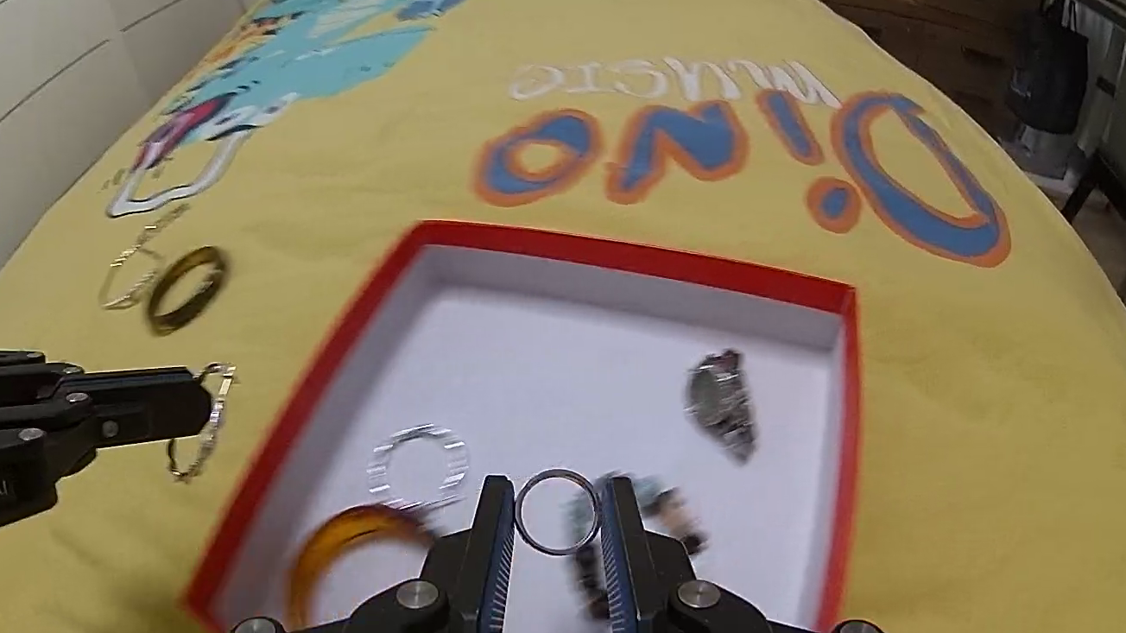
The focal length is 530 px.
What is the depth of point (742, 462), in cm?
19.2
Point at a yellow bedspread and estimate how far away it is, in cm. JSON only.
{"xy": [619, 73], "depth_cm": 42.1}
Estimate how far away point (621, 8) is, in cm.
60.2
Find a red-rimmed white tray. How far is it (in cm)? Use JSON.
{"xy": [547, 346], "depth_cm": 24.1}
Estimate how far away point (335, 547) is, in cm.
19.1
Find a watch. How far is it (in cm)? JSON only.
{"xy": [719, 405], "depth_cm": 20.0}
